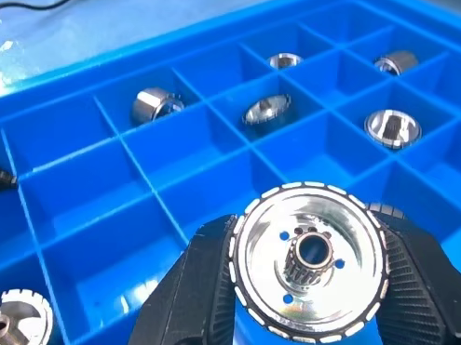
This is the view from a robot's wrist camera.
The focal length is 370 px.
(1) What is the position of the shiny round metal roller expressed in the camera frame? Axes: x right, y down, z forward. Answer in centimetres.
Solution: (1.2, 1.7, 8.3)
